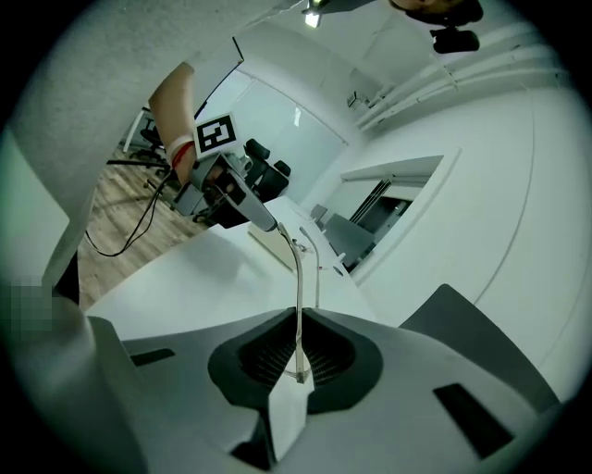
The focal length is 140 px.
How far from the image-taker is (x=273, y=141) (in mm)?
2422

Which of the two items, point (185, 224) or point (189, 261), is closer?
point (189, 261)

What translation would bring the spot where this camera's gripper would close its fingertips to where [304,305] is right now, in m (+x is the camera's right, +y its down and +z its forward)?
(0.021, 0.086, 0.170)

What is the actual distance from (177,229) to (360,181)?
2.480 meters

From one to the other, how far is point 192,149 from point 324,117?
3.230m

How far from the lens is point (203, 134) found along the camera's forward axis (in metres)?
0.145

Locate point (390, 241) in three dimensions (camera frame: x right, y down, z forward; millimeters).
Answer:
(520, 16, 706)

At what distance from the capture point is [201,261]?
0.189 metres

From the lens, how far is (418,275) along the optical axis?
0.486 metres

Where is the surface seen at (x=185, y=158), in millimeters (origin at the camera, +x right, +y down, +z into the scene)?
(-159, -113, 151)

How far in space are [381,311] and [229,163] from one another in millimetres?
741

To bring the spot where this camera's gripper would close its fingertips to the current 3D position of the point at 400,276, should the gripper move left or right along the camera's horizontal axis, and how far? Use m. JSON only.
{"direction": "right", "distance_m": 0.490}

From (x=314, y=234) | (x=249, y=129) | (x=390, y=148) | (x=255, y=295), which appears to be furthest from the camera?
(x=249, y=129)

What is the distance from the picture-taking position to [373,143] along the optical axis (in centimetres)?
223.2

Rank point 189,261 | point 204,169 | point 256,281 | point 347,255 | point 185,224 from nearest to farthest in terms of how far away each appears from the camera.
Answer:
point 204,169, point 189,261, point 256,281, point 347,255, point 185,224

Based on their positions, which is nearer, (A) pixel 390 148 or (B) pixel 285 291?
(B) pixel 285 291

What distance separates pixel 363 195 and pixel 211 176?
1874 millimetres

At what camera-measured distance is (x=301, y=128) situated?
2.360 m

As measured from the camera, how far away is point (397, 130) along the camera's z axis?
1600 millimetres

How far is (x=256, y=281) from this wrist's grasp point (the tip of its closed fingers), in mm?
154

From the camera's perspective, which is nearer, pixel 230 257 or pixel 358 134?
pixel 230 257

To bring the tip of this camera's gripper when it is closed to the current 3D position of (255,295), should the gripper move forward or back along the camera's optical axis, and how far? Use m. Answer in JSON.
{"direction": "forward", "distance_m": 0.107}

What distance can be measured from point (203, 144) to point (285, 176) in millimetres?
2714

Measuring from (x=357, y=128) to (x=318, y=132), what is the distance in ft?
2.806

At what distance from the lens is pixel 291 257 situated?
357mm

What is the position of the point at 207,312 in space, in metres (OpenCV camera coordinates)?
(-0.107, 0.087, 0.137)

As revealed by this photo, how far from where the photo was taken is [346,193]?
222.7 centimetres
